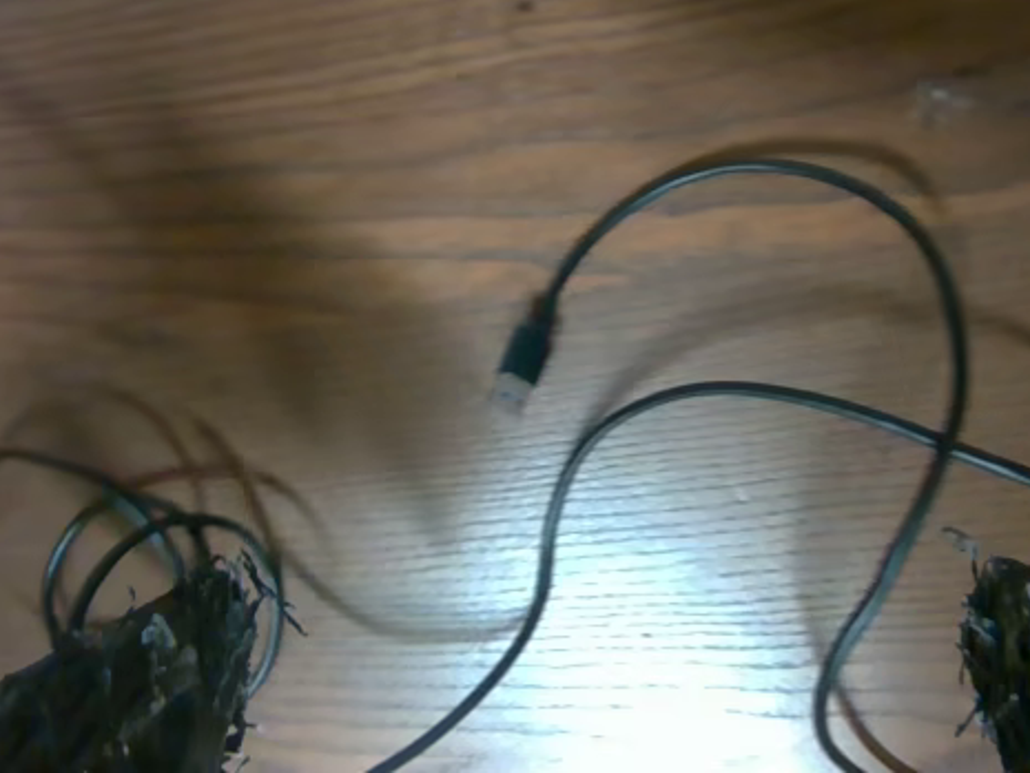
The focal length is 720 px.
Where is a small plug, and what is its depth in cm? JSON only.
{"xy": [532, 339], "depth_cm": 24.6}
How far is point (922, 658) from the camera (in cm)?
25.4
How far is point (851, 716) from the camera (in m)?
0.26
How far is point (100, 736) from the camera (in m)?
0.07
